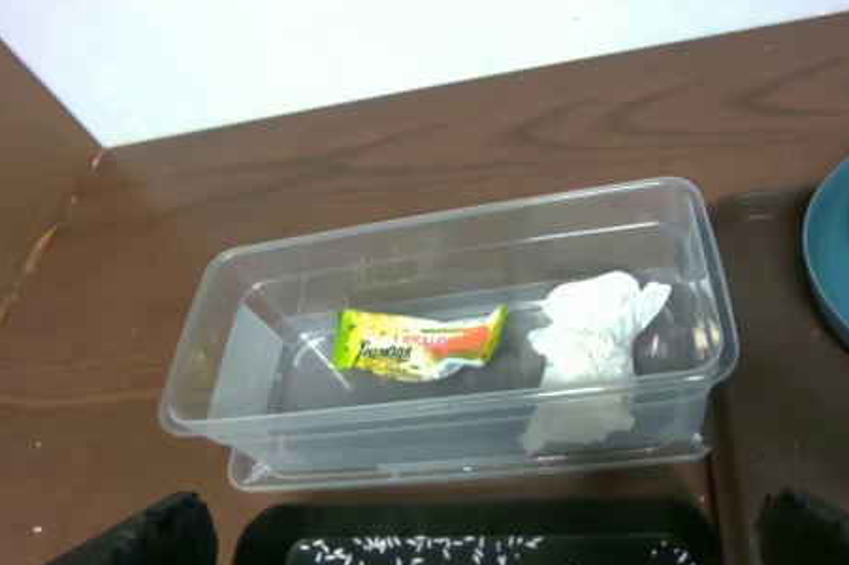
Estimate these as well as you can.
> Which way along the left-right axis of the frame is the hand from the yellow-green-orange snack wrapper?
Right.
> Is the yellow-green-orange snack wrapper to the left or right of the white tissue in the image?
Left.
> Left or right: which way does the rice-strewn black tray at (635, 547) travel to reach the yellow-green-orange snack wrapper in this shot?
Left.
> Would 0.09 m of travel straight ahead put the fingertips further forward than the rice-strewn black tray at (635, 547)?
No.
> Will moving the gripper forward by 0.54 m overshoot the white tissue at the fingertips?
Yes.
